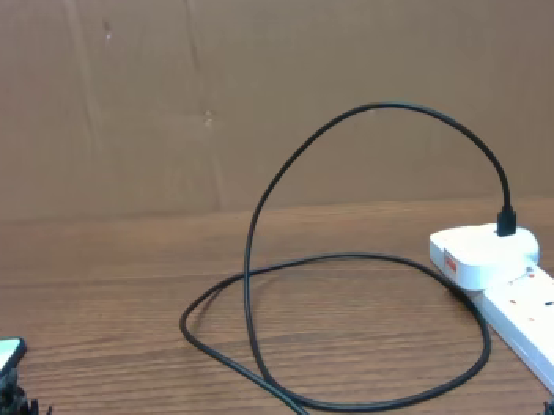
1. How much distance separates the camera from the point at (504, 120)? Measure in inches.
About 22.2 in.
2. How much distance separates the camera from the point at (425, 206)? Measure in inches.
About 23.2 in.
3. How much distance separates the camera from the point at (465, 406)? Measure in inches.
About 12.3 in.
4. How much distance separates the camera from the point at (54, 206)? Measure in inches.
About 27.2 in.
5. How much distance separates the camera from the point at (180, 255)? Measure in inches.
About 21.7 in.
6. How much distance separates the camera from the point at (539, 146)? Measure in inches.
About 22.4 in.
